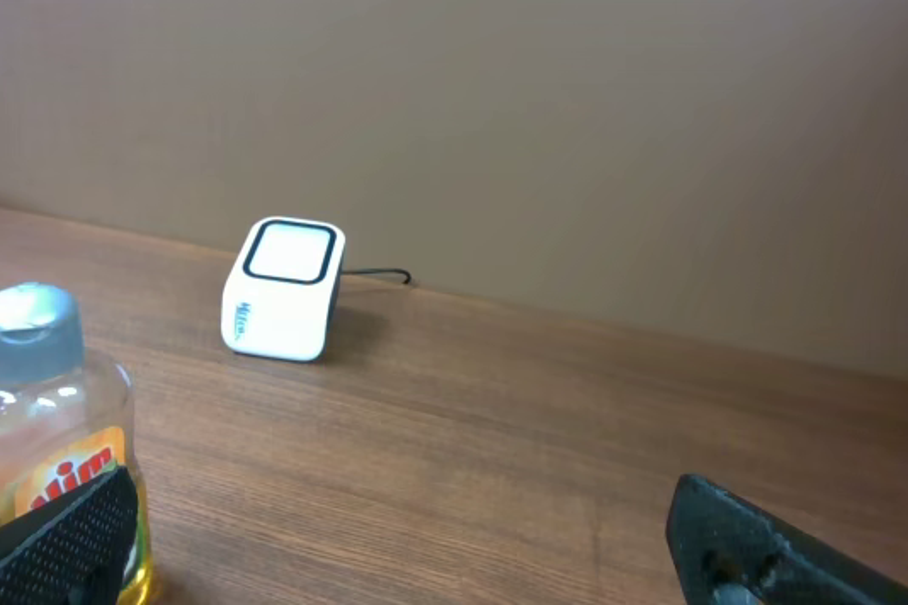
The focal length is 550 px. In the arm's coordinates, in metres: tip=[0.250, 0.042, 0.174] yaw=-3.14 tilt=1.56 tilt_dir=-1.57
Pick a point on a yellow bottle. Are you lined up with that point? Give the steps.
Yellow bottle: pixel (46, 412)
Spot straight below the gripper: below the image
Offset right in the image ≈ -0.122 m
Offset up in the image ≈ 0.088 m
Image right, in the arm's axes = (cos(yaw), sin(yaw)) = (cos(-3.14), sin(-3.14)) = (-1.000, -0.002)
Image up, in the arm's axes = (-sin(yaw), cos(yaw)) = (0.002, -1.000)
Move = offset right × image right + offset up × image up = -0.122 × (-1.000, -0.002) + 0.088 × (0.002, -1.000) = (0.122, -0.088) m
Goal = tip + move = (0.250, 0.042) + (0.122, -0.088) = (0.372, -0.046) m
Length of the move = √(0.122² + (-0.088)²) = 0.150 m
Lined up (within 0.02 m)? 0.150 ≥ 0.02, so no
